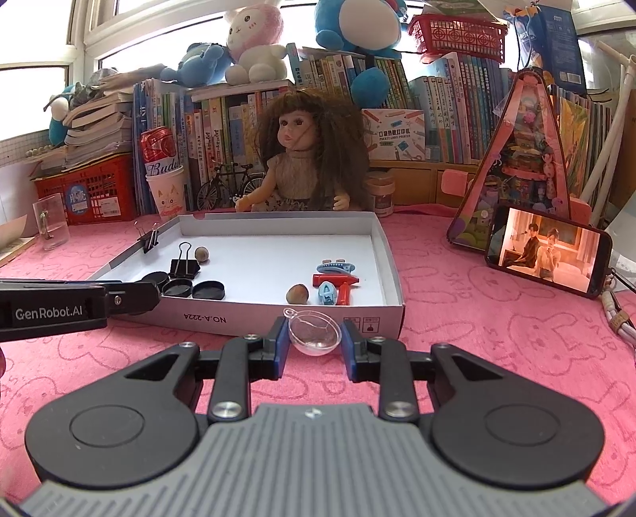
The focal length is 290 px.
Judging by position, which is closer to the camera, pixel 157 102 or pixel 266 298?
pixel 266 298

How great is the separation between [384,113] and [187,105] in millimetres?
396

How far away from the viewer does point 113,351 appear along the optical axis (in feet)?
0.657

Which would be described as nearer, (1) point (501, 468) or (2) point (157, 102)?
(1) point (501, 468)

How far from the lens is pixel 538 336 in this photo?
19.9cm

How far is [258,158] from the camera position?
56.3cm

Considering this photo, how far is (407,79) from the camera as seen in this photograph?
1.667ft

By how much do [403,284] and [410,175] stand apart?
29.2 centimetres

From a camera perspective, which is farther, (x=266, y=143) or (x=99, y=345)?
(x=266, y=143)

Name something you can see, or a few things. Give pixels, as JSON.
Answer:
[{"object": "clear plastic half-sphere", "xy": [315, 333]}]

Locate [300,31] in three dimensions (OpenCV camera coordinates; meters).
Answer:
(-0.033, -0.518, 0.552)

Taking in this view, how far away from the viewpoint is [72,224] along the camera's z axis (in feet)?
1.899

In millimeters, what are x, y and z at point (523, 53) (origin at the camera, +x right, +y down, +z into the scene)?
(481, -460, 431)

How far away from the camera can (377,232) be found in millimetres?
366

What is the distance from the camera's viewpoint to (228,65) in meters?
0.587

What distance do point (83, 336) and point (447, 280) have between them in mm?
380

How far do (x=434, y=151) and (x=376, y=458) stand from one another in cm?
55.0

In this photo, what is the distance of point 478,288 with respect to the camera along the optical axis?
0.279 meters
